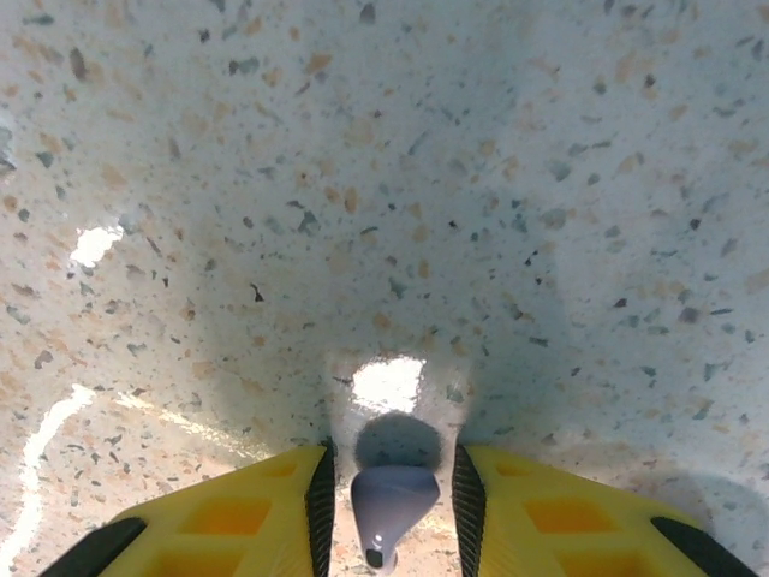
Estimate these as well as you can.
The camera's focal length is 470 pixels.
How wide do my fingers need to spread to hold the lilac earbud, in cm? Leave out the unit. Answer: 1.4
